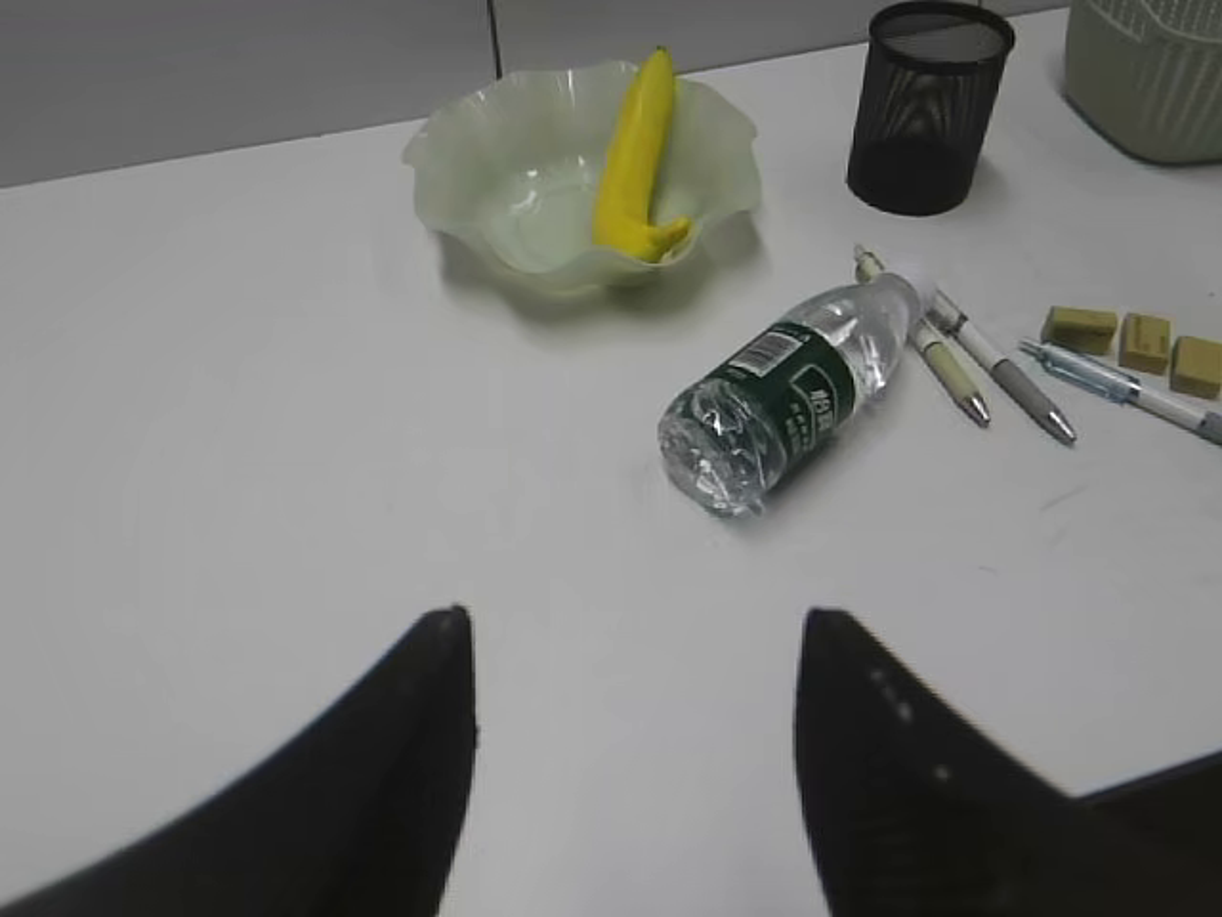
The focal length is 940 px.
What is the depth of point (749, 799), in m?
0.350
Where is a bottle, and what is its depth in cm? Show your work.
Pixel: (770, 405)
Edge pixels: (760, 336), (843, 423)
Size in the image = sqrt((843 - 760)^2 + (423 - 336)^2) = 120 px
Actual size: about 5.6 cm
Distance = focal length * actual size / size in the image = 940 * 5.6 / 120 = 43.9 cm
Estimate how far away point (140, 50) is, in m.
0.615
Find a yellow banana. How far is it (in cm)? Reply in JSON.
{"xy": [625, 190], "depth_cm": 55.3}
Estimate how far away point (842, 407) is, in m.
0.437
